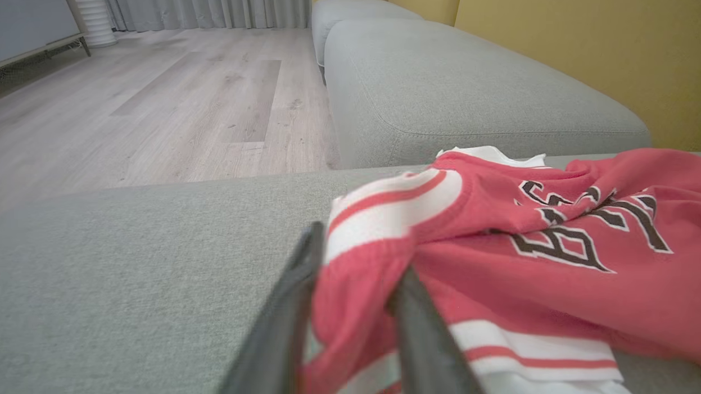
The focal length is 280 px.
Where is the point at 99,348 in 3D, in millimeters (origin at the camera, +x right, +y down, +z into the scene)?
(-128, 77, 130)

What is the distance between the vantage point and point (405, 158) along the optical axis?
450mm

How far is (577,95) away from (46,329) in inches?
30.67

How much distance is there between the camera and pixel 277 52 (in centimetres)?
211.8

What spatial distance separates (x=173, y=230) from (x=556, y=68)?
984mm

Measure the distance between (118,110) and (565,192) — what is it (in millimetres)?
1644

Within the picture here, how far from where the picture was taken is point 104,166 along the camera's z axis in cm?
88.9

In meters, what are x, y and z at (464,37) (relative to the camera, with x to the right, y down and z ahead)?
(0.389, -0.545, 0.947)

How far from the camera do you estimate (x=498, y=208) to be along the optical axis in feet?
0.480

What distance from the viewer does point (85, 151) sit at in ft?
3.130

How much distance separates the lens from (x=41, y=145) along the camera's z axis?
0.981 m

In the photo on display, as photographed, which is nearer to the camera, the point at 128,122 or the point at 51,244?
the point at 51,244

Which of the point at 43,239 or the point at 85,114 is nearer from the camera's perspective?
the point at 43,239

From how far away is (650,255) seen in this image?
0.156 meters

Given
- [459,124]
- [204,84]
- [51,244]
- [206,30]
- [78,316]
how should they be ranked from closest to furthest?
1. [78,316]
2. [51,244]
3. [459,124]
4. [204,84]
5. [206,30]

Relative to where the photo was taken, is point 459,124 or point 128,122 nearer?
point 459,124

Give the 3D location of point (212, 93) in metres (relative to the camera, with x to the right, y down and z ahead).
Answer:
(-0.715, -0.541, 1.430)

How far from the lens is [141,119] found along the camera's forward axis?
3.808 ft

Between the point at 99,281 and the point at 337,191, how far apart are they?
0.574ft

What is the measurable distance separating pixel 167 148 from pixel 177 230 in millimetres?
976

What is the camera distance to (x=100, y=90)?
1.421m

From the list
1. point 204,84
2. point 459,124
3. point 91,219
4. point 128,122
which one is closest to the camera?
point 91,219

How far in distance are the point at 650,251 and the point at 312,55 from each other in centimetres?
221.8
